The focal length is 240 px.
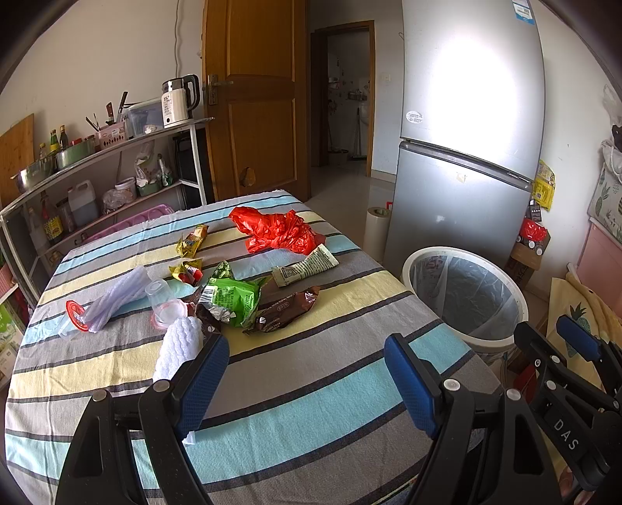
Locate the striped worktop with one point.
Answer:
(311, 420)

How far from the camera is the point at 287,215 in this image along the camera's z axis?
0.305 meters

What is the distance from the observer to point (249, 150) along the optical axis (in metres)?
1.260

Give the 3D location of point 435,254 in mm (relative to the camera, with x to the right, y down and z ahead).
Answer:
(243, -33, 412)

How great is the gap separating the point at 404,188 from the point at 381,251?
1.405 feet

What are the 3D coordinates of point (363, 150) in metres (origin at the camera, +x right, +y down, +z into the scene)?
(0.864, -1.911, 3.344)

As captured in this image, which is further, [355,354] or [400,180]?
[400,180]

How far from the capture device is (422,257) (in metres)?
0.401

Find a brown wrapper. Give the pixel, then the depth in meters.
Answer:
(286, 311), 0.224 meters

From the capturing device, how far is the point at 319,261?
283mm

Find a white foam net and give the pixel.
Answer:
(181, 346)

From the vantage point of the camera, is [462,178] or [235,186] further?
[235,186]

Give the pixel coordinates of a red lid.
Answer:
(76, 313)

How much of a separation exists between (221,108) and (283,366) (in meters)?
1.309

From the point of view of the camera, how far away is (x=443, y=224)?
709 mm

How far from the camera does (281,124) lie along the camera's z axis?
1331mm

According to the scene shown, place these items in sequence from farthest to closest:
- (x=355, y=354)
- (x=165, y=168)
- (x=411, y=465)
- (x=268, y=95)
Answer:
(x=268, y=95) → (x=165, y=168) → (x=355, y=354) → (x=411, y=465)

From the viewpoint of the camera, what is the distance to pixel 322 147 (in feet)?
9.199

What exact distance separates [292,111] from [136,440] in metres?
1.711

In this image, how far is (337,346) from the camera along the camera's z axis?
202 millimetres

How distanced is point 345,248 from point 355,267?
0.145 feet
